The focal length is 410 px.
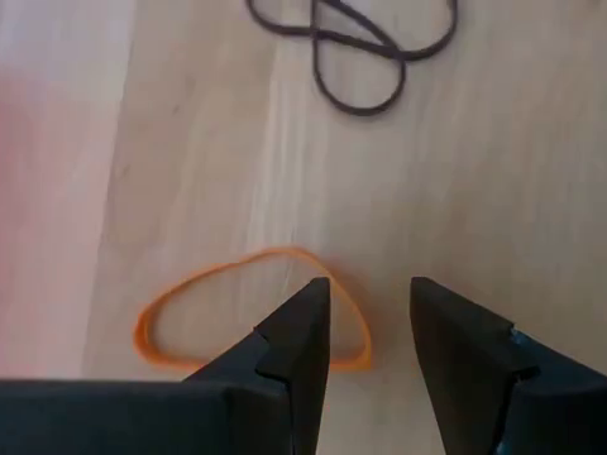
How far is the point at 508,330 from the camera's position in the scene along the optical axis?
0.237ft

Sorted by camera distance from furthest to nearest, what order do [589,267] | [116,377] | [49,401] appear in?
[116,377], [589,267], [49,401]

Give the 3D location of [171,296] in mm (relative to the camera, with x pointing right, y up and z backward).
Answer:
(-40, -21, -129)

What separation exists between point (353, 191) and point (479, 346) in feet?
0.209

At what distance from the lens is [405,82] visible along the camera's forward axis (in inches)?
4.67

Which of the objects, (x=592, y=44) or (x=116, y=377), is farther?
(x=116, y=377)

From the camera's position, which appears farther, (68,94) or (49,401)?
(68,94)

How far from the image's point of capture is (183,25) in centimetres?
13.1

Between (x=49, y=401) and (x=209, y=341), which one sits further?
(x=209, y=341)

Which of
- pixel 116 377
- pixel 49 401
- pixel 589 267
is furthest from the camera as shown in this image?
pixel 116 377

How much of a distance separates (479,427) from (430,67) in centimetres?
9.6

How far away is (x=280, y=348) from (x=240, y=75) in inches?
3.56

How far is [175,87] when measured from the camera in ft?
0.429

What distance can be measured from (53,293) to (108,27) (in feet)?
0.285

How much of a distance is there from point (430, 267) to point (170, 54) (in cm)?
10.3

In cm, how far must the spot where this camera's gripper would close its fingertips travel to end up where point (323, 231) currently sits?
2.6

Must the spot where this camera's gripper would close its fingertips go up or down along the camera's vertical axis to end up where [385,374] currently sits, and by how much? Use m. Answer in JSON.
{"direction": "down", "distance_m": 0.023}

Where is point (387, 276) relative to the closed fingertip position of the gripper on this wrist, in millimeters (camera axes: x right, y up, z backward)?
(6, 6, -10)

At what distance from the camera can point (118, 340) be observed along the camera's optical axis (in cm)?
13.1

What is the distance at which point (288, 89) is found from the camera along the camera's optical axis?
0.408 feet

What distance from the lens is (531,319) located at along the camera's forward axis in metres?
0.111

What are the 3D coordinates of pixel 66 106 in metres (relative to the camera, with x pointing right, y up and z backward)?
(-0.076, 0.039, -0.137)

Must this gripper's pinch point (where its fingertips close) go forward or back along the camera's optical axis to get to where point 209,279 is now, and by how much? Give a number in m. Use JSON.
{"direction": "forward", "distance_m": 0.019}

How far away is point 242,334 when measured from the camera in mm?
125

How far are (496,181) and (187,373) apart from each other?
108 millimetres

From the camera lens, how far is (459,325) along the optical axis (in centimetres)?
7.4

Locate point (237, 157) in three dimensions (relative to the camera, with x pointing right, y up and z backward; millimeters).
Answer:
(-20, 21, -127)
